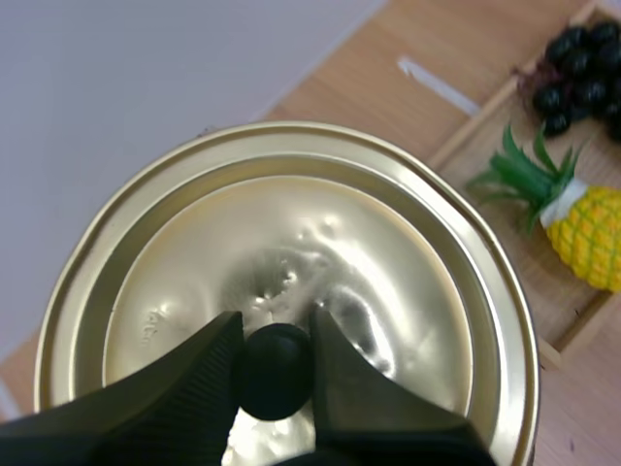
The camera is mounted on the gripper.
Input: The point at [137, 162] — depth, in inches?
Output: Roughly 14 inches.
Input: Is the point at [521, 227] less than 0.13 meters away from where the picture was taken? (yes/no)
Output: No.
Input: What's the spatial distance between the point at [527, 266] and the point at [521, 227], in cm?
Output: Roughly 3 centimeters.
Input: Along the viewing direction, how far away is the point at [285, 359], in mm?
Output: Roughly 116 millimeters.
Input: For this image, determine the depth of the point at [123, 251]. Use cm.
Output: Roughly 15 centimeters.
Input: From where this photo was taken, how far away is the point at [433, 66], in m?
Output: Roughly 0.34 meters.
